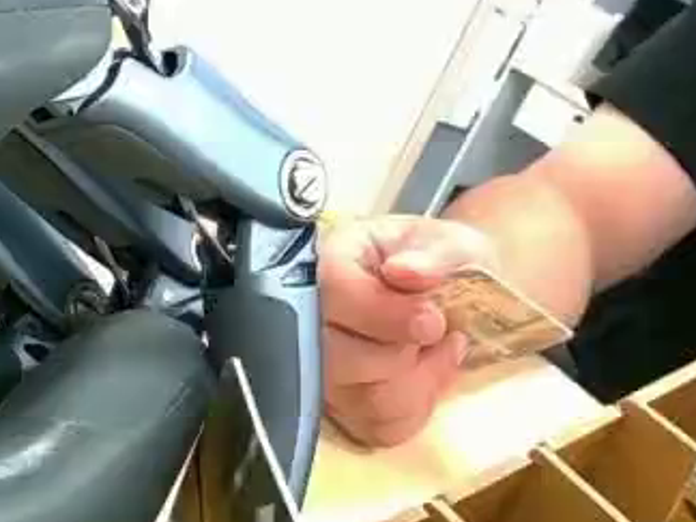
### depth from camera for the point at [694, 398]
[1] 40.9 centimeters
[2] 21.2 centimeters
2

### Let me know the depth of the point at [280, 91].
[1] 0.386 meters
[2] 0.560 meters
2

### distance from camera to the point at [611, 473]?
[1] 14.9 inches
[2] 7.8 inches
2

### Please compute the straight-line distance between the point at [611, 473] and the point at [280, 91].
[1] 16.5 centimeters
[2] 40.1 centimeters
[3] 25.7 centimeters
2

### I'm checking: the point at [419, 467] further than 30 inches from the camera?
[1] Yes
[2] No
2

